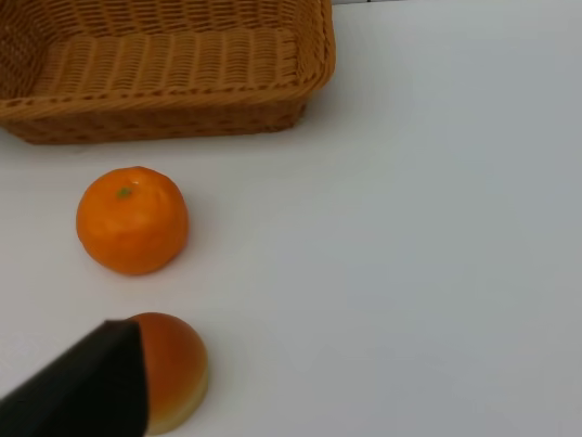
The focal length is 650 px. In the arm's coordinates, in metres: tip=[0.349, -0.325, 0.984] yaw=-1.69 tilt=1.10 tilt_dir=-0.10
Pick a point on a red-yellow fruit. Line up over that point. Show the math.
Red-yellow fruit: pixel (168, 365)
Spot straight below the gripper: below the picture
Error right in the picture ≈ -0.111 m
Error up in the picture ≈ 0.102 m
Picture right, in the arm's axes = (cos(yaw), sin(yaw)) = (cos(-1.69), sin(-1.69)) = (-0.119, -0.993)
Picture up, in the arm's axes = (-sin(yaw), cos(yaw)) = (0.993, -0.119)
Move = error right × picture right + error up × picture up = -0.111 × (-0.119, -0.993) + 0.102 × (0.993, -0.119) = (0.114, 0.098) m
Goal = tip + move = (0.349, -0.325) + (0.114, 0.098) = (0.463, -0.227) m
Distance to move = √(0.114² + 0.098²) = 0.150 m
Already lined up (within 0.02 m)? 0.150 ≥ 0.02, so no
